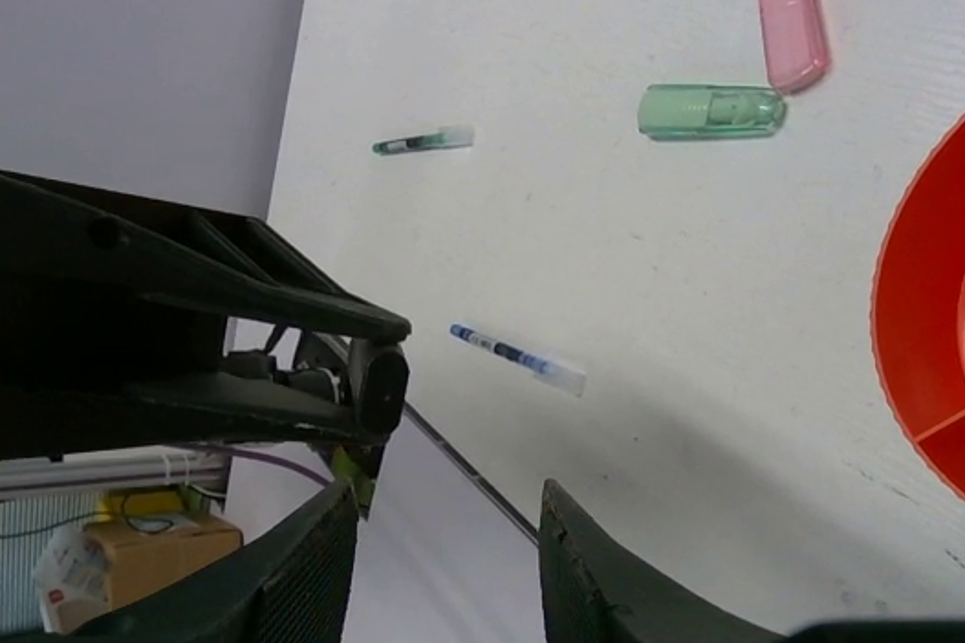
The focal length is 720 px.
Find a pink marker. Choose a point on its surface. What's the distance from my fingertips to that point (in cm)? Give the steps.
Where the fingertips would meet: pixel (448, 490), depth: about 14.9 cm
Pink marker: pixel (797, 52), depth: about 33.5 cm
Ahead = object depth - fingertip depth = 33.5 - 14.9 = 18.6 cm
Right of the fingertips: about 15.7 cm
Down from the fingertips: about -18.5 cm
Distance = sqrt(ahead^2 + right^2 + down^2) = sqrt(18.6^2 + 15.7^2 + (-18.5)^2) = 30.6 cm
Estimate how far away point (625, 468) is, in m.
0.439
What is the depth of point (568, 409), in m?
0.476
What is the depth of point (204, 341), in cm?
23.8
